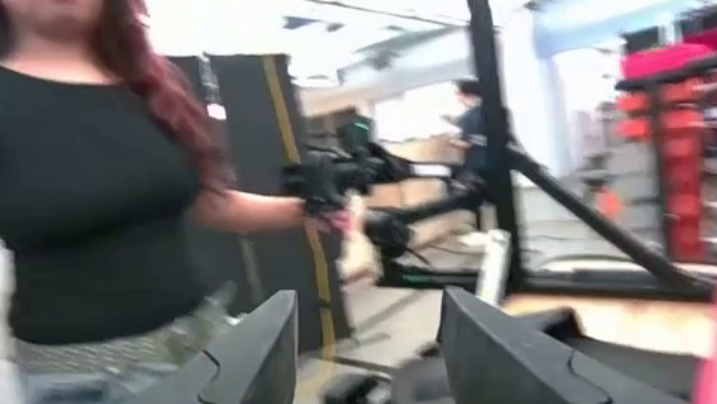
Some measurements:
Q: Can you measure pixel (486, 293) to the person at (63, 179)?
(A) 61 centimetres
(B) 18 centimetres
(C) 33 centimetres
A: A
Q: Let me know the depth of pixel (190, 274).
(A) 75 centimetres
(B) 39 centimetres
A: A
Q: distance camera the person at (63, 179)
(A) 275 centimetres
(B) 60 centimetres
(C) 28 centimetres
(D) 128 centimetres
A: B
Q: how far apart pixel (114, 98) and pixel (116, 134)
(A) 6 centimetres
(B) 3 centimetres
A: A
Q: What is the distance between the camera and pixel (233, 143)?
(A) 595 centimetres
(B) 235 centimetres
(C) 374 centimetres
(D) 148 centimetres
A: B
Q: Which is the more faraway one, pixel (439, 42) or pixel (116, 134)?
(A) pixel (439, 42)
(B) pixel (116, 134)
A: A
Q: Estimate the camera's range to pixel (486, 293).
(A) 117 centimetres
(B) 181 centimetres
(C) 75 centimetres
(D) 280 centimetres
A: C
